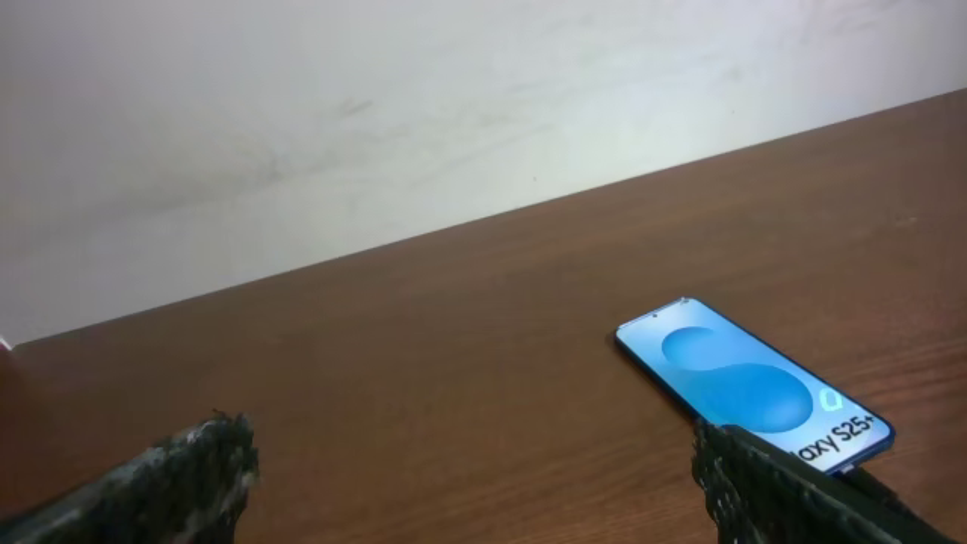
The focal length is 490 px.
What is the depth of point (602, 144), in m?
0.614
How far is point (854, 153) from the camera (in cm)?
55.6
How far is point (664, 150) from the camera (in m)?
0.629
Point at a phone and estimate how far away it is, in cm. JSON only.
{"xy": [741, 384], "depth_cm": 30.2}
